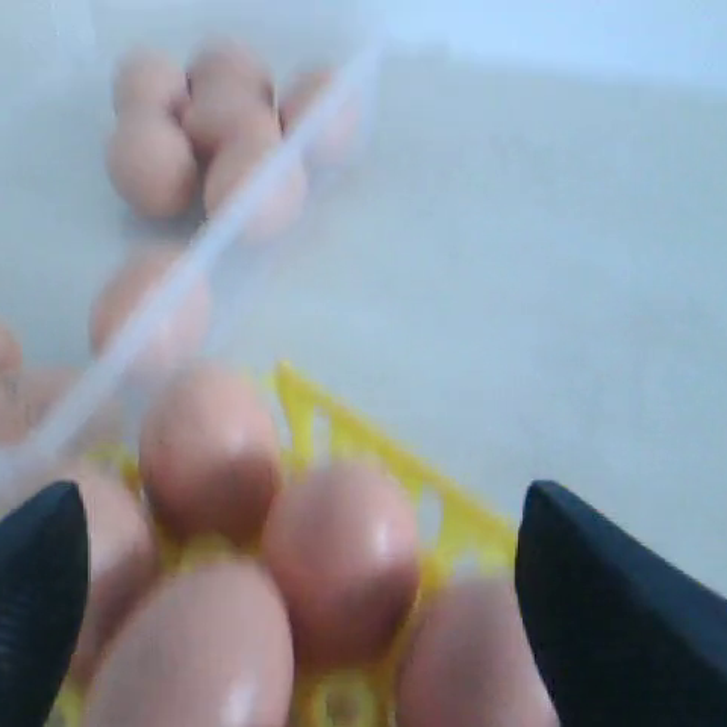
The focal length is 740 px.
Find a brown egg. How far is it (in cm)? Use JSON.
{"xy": [341, 544], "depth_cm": 17.3}
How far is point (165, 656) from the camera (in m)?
0.140
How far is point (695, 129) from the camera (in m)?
0.462
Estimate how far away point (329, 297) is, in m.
0.353
